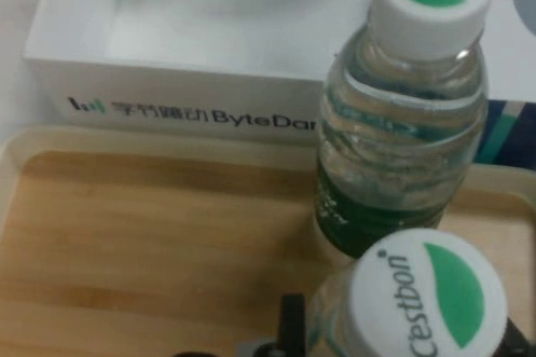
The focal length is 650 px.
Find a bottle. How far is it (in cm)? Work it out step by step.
Pixel: (404, 107)
Opposite edges: (321, 100), (486, 107)
Size in the image = √((486 - 321)² + (107 - 100)²) = 165 px
True size ≈ 5.6 cm
Depth = focal length · true size / size in the image = 650 · 5.6 / 165 = 22.1 cm
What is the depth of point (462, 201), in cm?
34.8
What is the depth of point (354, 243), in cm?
29.5
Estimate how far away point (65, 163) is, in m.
0.38
